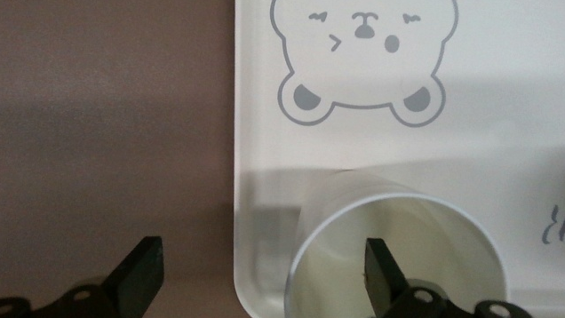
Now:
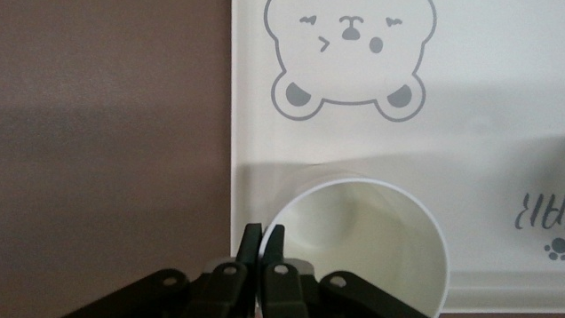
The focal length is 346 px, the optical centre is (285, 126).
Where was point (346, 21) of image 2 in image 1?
[360, 18]
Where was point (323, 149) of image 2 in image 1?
[334, 156]
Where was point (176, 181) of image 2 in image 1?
[176, 190]
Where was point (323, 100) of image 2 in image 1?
[334, 104]
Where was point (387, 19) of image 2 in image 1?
[404, 15]
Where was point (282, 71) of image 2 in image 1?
[290, 72]
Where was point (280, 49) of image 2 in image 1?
[287, 48]
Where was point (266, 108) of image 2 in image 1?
[272, 112]
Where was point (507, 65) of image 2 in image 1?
[536, 65]
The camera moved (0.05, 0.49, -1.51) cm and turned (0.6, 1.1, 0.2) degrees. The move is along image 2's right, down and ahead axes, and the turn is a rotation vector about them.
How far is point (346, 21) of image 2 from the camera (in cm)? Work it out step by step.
In image 1: (360, 18)
Lens distortion: small
With the camera's turn undone = (360, 18) rotated by (-0.6, -1.1, -0.2) degrees = (352, 22)
Shift in x = 352 - 346 = 6 px, too small to triangulate
Depth ≈ 20.5 cm
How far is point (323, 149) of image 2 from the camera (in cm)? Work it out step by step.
In image 1: (334, 156)
Lens distortion: small
With the camera's turn undone = (334, 156) rotated by (-0.6, -1.1, -0.2) degrees = (327, 159)
Shift in y = 159 - 149 = 10 px
Pixels from centre = 159 - 126 = 33 px
Depth = (focal length * move down - pixels from centre * move ahead) / shift = (346 * 0.49 - 33 * (-1.51)) / 10 = (169.54 - (-49.83)) / 10 = 219.37 / 10 = 21.9 cm
